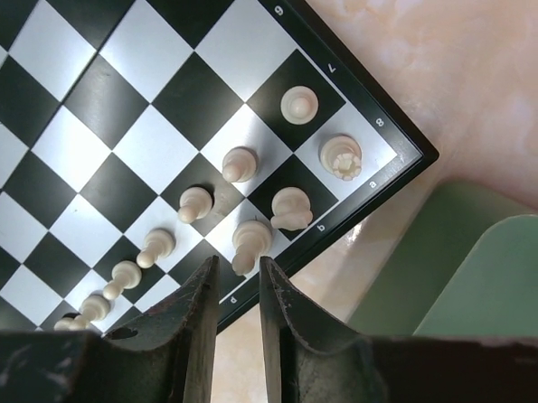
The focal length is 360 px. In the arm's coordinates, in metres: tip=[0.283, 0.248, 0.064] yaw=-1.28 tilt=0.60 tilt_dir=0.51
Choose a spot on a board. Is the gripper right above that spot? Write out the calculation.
Board: pixel (107, 105)
Spot straight below the gripper: (243, 253)
Gap right in the picture ≈ -0.068 m
Gap up in the picture ≈ 0.064 m
Picture right, in the arm's axes = (cos(yaw), sin(yaw)) = (cos(-1.28), sin(-1.28)) = (0.287, -0.958)
Picture up, in the arm's axes = (-sin(yaw), cos(yaw)) = (0.958, 0.287)
Move = gap right * picture right + gap up * picture up = -0.068 * (0.287, -0.958) + 0.064 * (0.958, 0.287) = (0.042, 0.084) m
New position = tip + move = (0.283, 0.248) + (0.042, 0.084) = (0.325, 0.332) m
Distance to move = sqrt(0.042^2 + 0.084^2) = 0.094 m
Lined up (within 0.02 m)? 0.094 >= 0.02, so no
